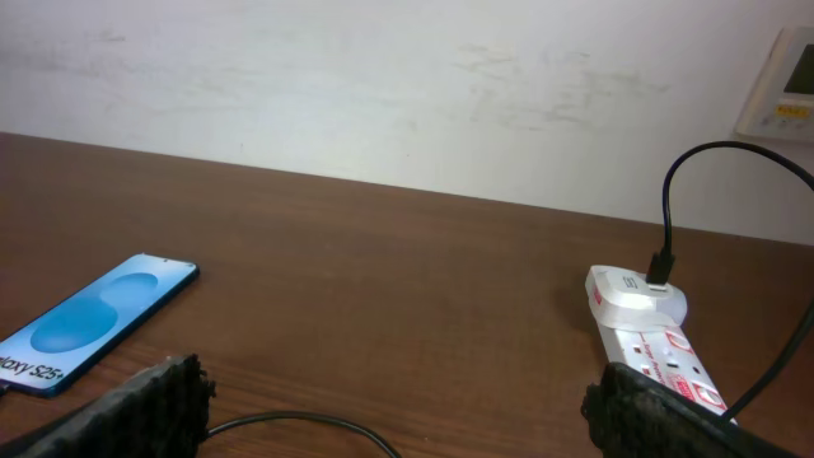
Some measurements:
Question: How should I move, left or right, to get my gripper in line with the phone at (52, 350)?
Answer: left

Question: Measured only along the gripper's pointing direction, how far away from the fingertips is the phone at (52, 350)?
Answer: 160 mm

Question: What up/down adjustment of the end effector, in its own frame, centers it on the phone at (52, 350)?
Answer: 134 mm down

